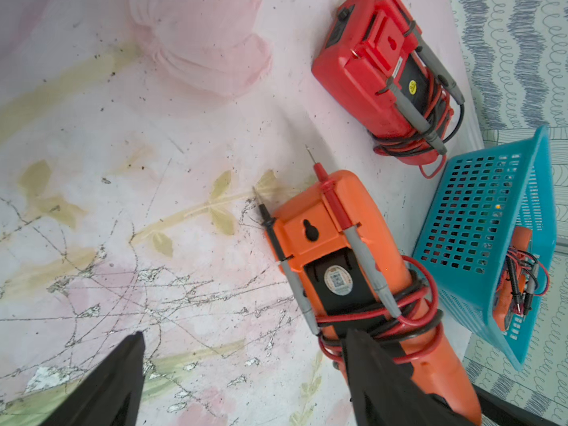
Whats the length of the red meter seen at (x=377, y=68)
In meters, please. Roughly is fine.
Around 0.17 m long.
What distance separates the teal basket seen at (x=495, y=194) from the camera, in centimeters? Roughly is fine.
Roughly 36 cm from the viewpoint.
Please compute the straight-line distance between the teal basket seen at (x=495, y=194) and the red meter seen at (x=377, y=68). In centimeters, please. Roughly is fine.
They're about 28 cm apart.
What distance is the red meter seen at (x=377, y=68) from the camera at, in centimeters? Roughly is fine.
23 cm.
